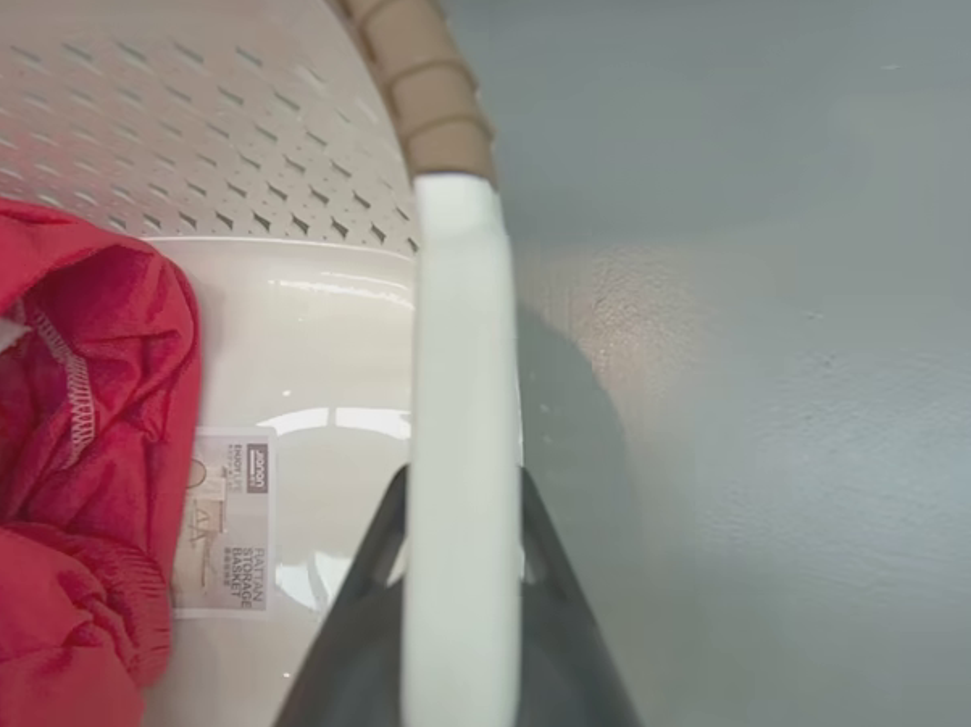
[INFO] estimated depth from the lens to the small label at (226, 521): 23.2 cm
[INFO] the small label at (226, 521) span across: 2.6 cm
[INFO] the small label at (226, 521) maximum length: 5.4 cm
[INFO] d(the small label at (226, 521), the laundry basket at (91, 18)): 13.0 cm
